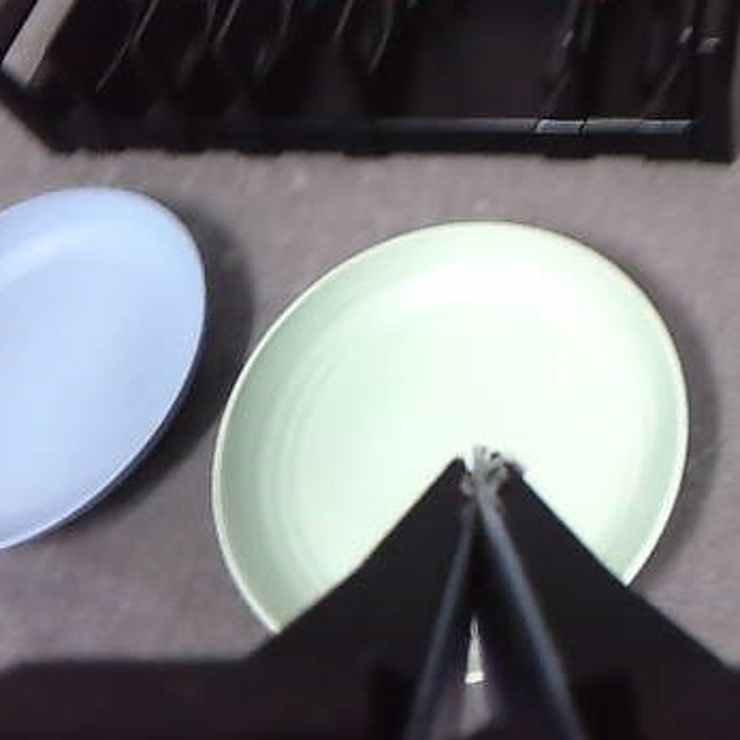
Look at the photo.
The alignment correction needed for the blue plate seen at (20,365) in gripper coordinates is 9.5 inches left and 5.6 inches down.
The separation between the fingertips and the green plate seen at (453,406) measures 11.6 inches.
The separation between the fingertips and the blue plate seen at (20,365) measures 17.3 inches.
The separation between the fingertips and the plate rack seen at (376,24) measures 17.4 inches.
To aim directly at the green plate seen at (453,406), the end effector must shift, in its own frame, down.
